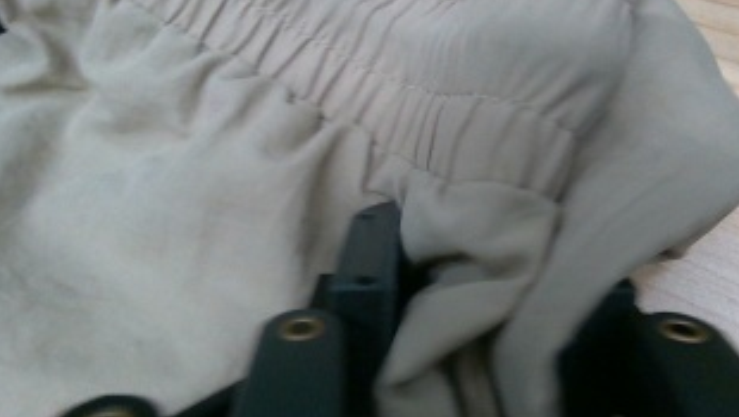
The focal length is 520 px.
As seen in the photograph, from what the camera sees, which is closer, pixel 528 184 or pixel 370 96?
pixel 528 184

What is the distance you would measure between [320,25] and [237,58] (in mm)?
25

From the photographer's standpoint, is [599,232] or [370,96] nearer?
[599,232]

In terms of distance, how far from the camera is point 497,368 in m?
0.076

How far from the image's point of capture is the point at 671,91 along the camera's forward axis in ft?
0.247

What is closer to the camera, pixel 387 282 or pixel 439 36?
pixel 387 282

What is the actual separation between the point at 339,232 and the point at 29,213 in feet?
0.222

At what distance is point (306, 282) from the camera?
3.71 inches

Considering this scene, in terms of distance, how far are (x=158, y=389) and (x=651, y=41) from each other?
0.100 m

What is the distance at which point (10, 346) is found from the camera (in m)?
0.097

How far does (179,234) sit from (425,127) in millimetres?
51

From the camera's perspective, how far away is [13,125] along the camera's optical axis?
0.441ft

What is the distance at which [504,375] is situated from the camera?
75 mm

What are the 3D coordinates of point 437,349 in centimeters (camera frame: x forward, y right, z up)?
(7.5, 1.0, -2.1)

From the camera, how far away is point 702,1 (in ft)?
0.446

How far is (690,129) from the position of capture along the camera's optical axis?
7.2cm

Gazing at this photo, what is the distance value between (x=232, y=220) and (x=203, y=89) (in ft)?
0.162

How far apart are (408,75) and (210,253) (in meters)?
0.053

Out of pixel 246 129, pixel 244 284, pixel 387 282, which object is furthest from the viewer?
pixel 246 129

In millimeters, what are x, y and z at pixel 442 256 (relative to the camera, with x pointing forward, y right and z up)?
(85, 12, -8)

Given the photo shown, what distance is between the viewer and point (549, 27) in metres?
0.083

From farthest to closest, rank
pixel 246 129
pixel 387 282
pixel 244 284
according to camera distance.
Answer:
pixel 246 129
pixel 244 284
pixel 387 282

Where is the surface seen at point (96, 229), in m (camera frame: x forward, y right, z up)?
(0.106, -0.053, -0.004)
